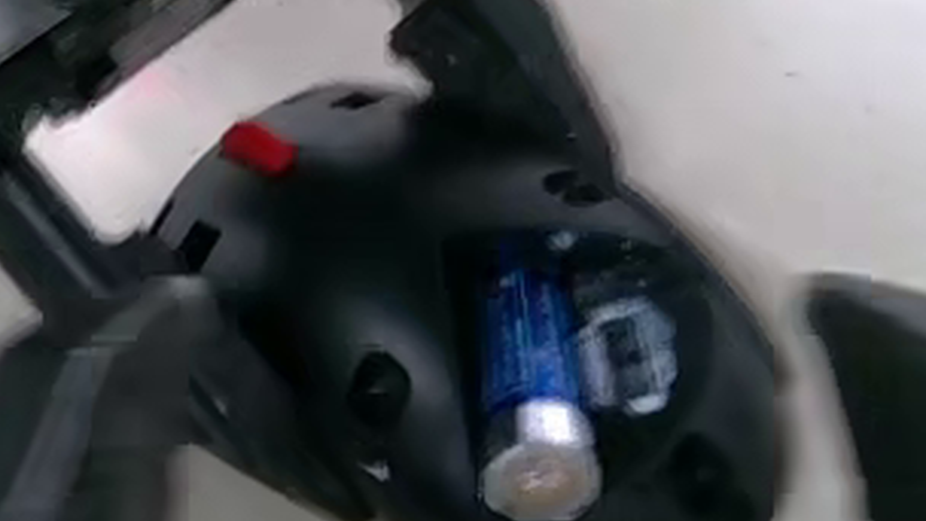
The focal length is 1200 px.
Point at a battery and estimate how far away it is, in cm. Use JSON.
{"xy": [543, 470], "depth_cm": 14.3}
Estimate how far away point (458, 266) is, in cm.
16.3
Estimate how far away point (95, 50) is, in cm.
15.9
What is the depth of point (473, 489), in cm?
14.8
